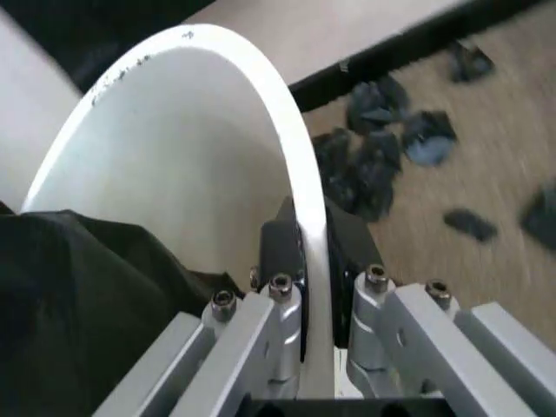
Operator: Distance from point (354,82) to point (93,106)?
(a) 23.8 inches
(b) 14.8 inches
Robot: b
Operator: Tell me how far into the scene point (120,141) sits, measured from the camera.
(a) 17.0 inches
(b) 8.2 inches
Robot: b
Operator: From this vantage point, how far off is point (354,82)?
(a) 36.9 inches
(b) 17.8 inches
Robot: b
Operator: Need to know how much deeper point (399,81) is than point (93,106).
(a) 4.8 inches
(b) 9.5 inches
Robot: b
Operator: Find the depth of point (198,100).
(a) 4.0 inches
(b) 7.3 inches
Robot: b
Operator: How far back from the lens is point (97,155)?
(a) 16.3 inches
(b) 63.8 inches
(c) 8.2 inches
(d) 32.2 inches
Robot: c
